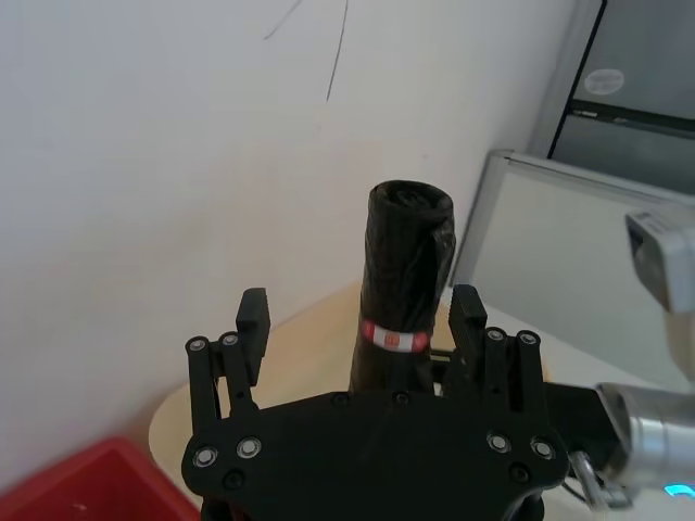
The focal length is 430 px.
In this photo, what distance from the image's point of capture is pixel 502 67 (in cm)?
65.3

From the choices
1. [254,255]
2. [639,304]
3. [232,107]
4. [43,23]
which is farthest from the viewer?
[639,304]

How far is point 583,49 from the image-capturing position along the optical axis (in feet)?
2.693

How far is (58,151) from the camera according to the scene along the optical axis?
23.2 centimetres

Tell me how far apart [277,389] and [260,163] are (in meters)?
0.260

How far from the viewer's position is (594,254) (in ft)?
2.267

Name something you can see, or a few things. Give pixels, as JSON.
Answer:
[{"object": "bag", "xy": [404, 261]}]

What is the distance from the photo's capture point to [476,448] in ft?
0.327

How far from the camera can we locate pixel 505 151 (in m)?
0.736

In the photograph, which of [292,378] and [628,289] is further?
[628,289]

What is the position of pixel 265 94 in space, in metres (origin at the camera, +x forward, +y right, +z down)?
(0.326, -0.062, -0.128)

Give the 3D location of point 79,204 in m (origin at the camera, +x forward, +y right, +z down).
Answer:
(0.251, -0.158, -0.034)

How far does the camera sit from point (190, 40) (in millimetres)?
265

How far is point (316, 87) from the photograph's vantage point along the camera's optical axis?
0.364 metres

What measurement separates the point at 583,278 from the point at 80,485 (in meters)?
0.724

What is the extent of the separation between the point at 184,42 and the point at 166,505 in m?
0.303

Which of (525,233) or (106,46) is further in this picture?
(525,233)

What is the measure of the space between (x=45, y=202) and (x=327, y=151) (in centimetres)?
24.1
